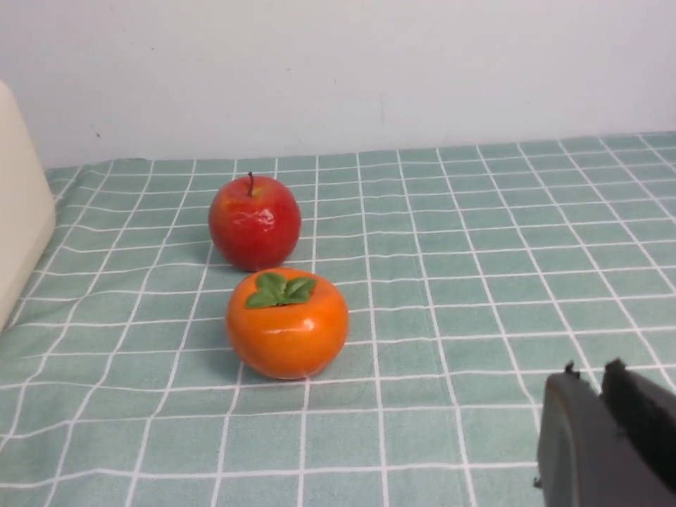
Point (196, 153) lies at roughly 0.793 m from the camera.
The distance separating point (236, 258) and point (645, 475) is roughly 0.479 m.
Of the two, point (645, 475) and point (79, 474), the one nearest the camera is point (645, 475).
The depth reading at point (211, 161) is 0.793 m.
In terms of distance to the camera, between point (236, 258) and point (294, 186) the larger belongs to point (294, 186).
